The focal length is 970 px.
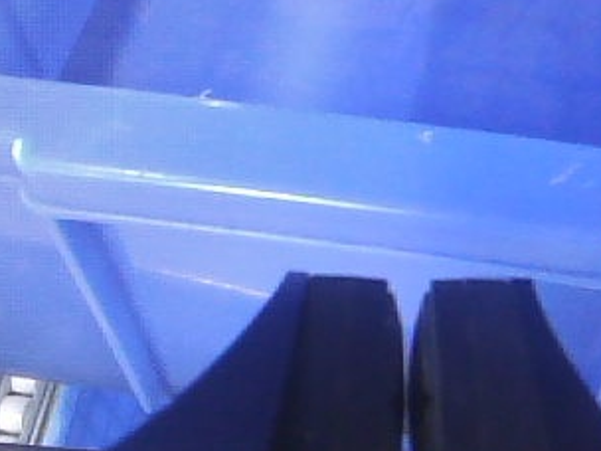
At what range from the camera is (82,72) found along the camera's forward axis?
42.3cm

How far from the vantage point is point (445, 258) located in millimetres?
190

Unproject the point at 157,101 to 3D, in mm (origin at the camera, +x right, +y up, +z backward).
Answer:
(-29, 25, -201)

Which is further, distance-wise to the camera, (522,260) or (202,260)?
(202,260)

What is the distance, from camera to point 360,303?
0.366ft

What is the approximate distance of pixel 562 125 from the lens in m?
0.40

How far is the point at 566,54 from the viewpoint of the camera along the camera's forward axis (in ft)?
1.38

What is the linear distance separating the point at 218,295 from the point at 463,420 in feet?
0.59

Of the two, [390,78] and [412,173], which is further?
[390,78]

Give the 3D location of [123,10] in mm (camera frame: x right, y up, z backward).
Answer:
(-80, 97, -442)

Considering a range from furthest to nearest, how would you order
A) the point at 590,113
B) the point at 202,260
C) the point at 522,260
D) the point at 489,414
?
the point at 590,113
the point at 202,260
the point at 522,260
the point at 489,414

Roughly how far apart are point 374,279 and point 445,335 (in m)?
0.02

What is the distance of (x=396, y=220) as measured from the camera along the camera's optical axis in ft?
0.61

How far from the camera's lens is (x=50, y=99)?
0.20m

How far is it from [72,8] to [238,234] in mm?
260

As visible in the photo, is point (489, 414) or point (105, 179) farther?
point (105, 179)

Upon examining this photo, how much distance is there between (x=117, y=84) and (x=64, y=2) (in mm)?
40

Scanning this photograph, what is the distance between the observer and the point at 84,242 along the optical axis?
24.2cm

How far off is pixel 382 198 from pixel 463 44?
260mm

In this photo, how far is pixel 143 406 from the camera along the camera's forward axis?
13.47 inches

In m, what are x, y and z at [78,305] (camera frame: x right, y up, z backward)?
(-0.062, -0.022, -0.285)

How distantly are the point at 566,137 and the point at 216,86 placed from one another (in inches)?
5.89

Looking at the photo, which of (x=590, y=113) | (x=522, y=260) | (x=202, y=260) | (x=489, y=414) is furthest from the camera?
(x=590, y=113)
